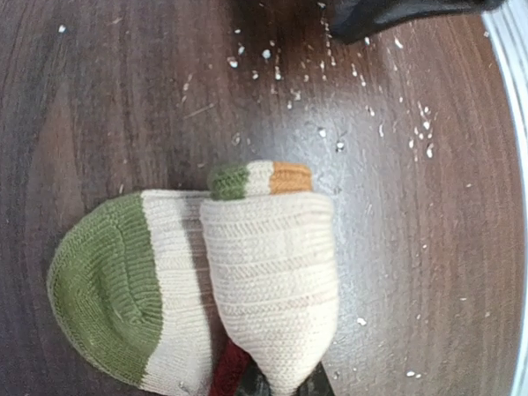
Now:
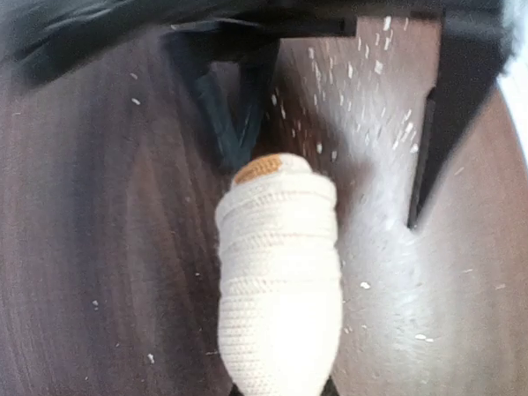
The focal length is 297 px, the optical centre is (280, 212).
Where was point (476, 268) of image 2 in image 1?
[471, 296]
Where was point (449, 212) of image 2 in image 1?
[456, 232]
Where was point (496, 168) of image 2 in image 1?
[500, 185]
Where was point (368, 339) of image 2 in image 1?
[357, 382]
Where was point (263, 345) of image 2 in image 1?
moved
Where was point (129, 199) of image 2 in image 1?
[30, 181]
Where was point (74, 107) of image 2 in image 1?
out of view
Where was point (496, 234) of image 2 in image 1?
[492, 258]
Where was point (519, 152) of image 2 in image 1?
[519, 170]
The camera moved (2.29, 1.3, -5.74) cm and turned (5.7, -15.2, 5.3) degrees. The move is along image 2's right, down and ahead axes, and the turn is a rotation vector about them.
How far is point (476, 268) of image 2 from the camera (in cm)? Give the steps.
Match in image 1: (471, 296)
Lens distortion: too large to triangulate
Depth ~ 16.3 cm
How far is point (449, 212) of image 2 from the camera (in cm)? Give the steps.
Match in image 1: (456, 232)
Lens distortion: too large to triangulate
Depth ~ 16.8 cm
